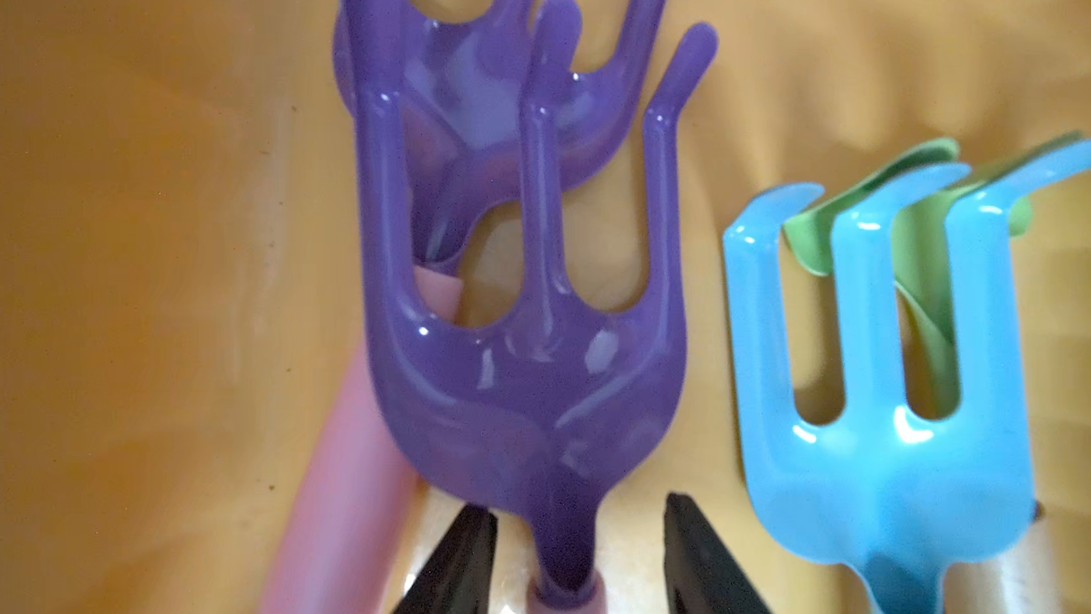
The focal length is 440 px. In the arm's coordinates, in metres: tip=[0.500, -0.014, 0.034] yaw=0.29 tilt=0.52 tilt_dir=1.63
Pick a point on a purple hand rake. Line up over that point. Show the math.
Purple hand rake: at (525, 397)
Spot straight below the gripper: (577, 515)
Gap right in the picture ~ -0.012 m
Gap up in the picture ~ 0.027 m
Picture right, in the arm's axes = (cos(yaw), sin(yaw)) = (cos(0.29), sin(0.29)) = (0.958, 0.286)
Picture up, in the arm's axes = (-sin(yaw), cos(yaw)) = (-0.286, 0.958)
Move = gap right * picture right + gap up * picture up = -0.012 * (0.958, 0.286) + 0.027 * (-0.286, 0.958) = (-0.019, 0.022) m
Goal = tip + move = (0.500, -0.014) + (-0.019, 0.022) = (0.481, 0.008) m
Distance to move = sqrt((-0.019)**2 + 0.022**2) = 0.029 m
Lined up to begin with (within 0.02 m)? 0.029 >= 0.02, so no
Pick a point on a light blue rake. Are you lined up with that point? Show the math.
Light blue rake: at (876, 457)
Spot straight below the gripper: (577, 515)
Gap right in the picture ~ 0.074 m
Gap up in the picture ~ 0.008 m
Picture right, in the arm's axes = (cos(yaw), sin(yaw)) = (cos(0.29), sin(0.29)) = (0.958, 0.286)
Picture up, in the arm's axes = (-sin(yaw), cos(yaw)) = (-0.286, 0.958)
Move = gap right * picture right + gap up * picture up = 0.074 * (0.958, 0.286) + 0.008 * (-0.286, 0.958) = (0.069, 0.029) m
Goal = tip + move = (0.500, -0.014) + (0.069, 0.029) = (0.569, 0.015) m
Distance to move = sqrt(0.069**2 + 0.029**2) = 0.075 m
Lined up (within 0.02 m)? 0.075 >= 0.02, so no
